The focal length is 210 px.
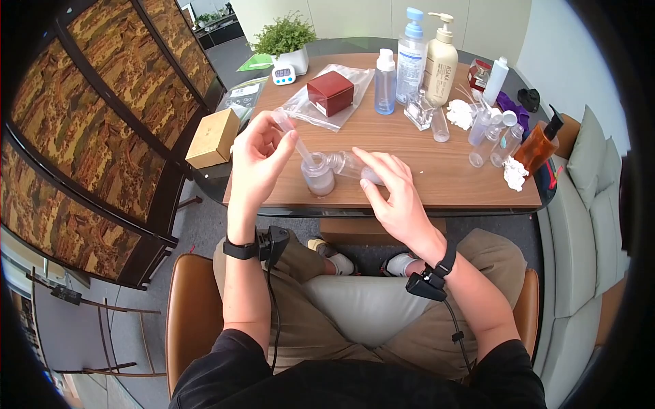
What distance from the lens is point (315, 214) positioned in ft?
1.68

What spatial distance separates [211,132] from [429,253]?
556 millimetres

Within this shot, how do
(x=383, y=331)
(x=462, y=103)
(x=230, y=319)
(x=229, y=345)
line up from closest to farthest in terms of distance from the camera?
(x=229, y=345) < (x=230, y=319) < (x=462, y=103) < (x=383, y=331)

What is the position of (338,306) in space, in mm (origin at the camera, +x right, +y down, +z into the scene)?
(62, 292, 542)

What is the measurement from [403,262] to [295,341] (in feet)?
1.62

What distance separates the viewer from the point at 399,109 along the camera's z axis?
44.8 cm

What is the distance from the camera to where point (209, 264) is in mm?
462

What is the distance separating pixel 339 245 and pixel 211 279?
64.6 centimetres

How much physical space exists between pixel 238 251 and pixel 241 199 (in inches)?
3.32

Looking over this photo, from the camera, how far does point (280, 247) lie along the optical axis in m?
0.32

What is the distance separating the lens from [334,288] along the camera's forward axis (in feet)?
1.83

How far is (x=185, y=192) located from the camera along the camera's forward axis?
50.81 inches

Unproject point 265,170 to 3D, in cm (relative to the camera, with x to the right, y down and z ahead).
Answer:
(-6.2, -4.0, 24.7)

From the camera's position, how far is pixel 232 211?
0.923ft

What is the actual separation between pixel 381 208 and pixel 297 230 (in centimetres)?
80.1

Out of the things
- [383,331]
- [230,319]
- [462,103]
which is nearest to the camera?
[230,319]

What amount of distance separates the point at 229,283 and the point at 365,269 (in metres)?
0.69

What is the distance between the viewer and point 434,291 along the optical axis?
0.27 metres

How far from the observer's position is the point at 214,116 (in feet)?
1.67

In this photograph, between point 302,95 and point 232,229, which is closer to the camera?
point 232,229

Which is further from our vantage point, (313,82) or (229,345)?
(313,82)

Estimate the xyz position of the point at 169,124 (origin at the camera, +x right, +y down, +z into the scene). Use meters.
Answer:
(-0.993, -0.538, 1.080)
